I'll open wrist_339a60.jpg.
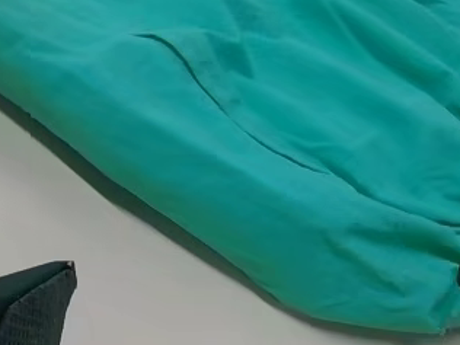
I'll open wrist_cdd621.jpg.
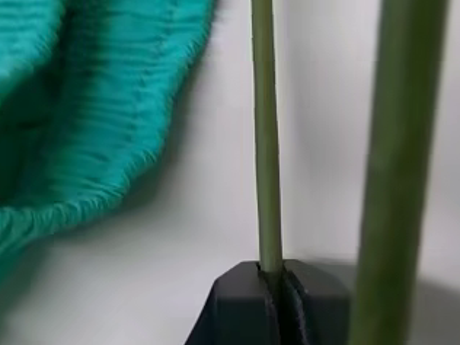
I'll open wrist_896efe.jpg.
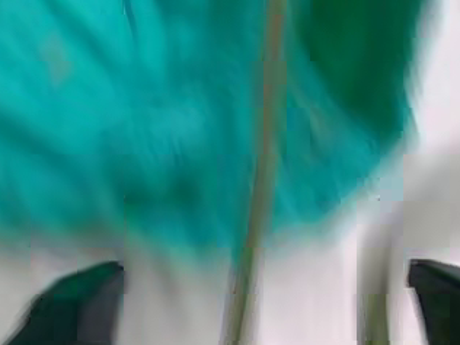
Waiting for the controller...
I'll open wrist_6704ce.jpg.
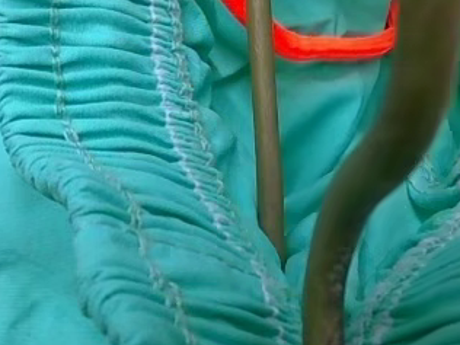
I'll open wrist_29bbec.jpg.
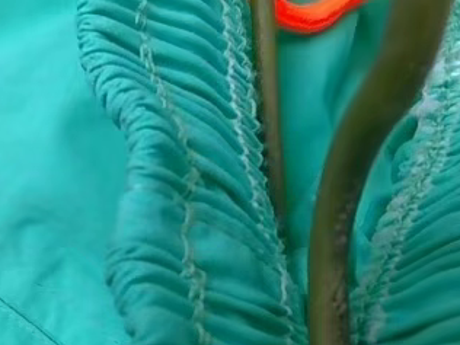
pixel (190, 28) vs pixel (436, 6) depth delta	3.3 centimetres.
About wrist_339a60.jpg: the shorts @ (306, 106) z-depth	26.2 centimetres.
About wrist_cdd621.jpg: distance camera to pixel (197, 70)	10.4 centimetres.
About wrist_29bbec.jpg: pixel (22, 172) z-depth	11.3 centimetres.
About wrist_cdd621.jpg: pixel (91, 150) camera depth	10.5 centimetres.
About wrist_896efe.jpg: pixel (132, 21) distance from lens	16.9 centimetres.
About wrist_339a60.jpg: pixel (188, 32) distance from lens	25.1 centimetres.
